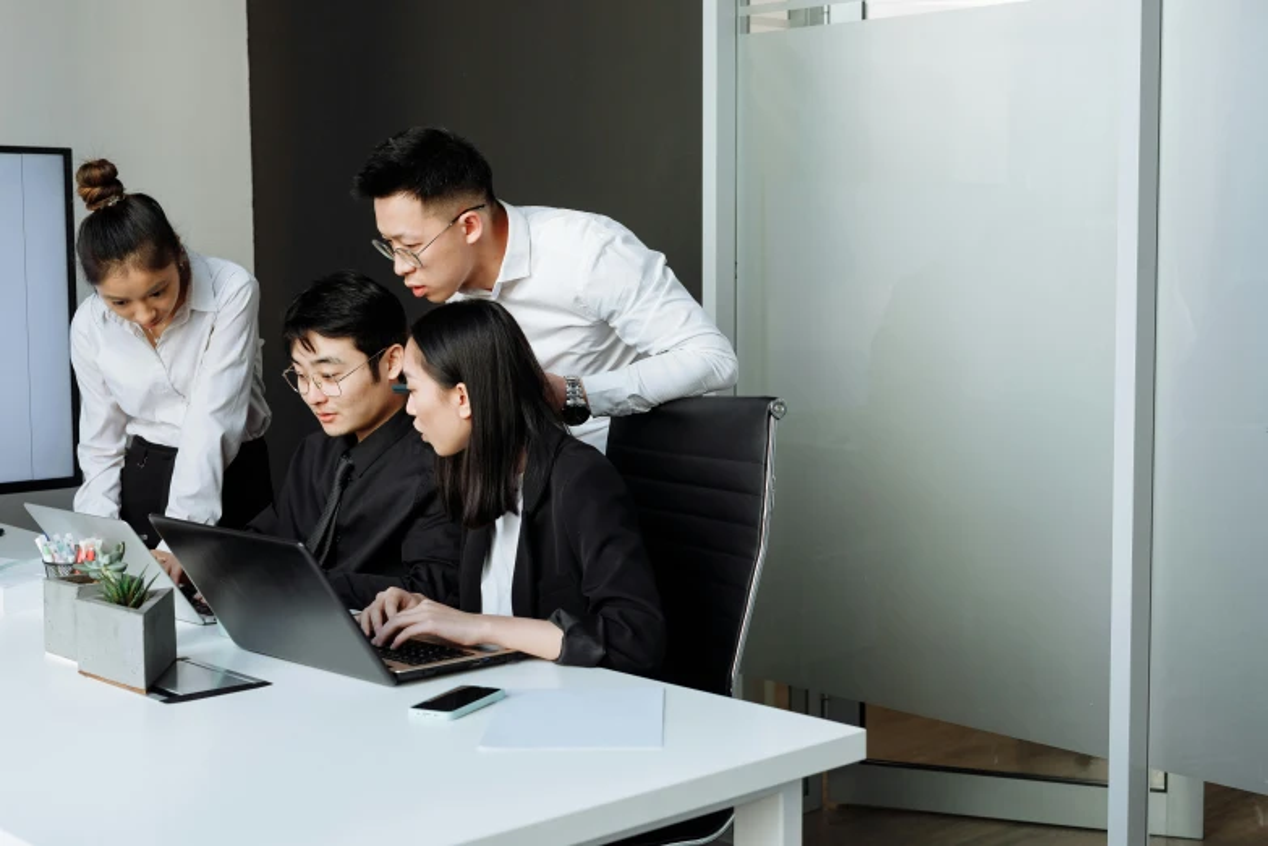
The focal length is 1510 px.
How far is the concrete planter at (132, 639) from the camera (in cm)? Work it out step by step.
Edges: (150, 590), (150, 687)
Real size parallel to the image plane ≈ 12.4 cm
Apparent size = 687 - 590 = 97 px
Depth = focal length * real size / apparent size = 1510 * 12.4 / 97 = 193.0 cm
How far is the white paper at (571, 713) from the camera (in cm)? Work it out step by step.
Edges: (489, 718), (664, 718)
Real size parallel to the image plane ≈ 19.6 cm
Apparent size = 664 - 489 = 175 px
Depth = focal length * real size / apparent size = 1510 * 19.6 / 175 = 169.1 cm
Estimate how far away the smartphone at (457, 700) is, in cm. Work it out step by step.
Edges: (409, 712), (505, 693)
Real size parallel to the image plane ≈ 11.3 cm
Apparent size = sqrt((505 - 409)^2 + (712 - 693)^2) = 98 px
Depth = focal length * real size / apparent size = 1510 * 11.3 / 98 = 174.1 cm
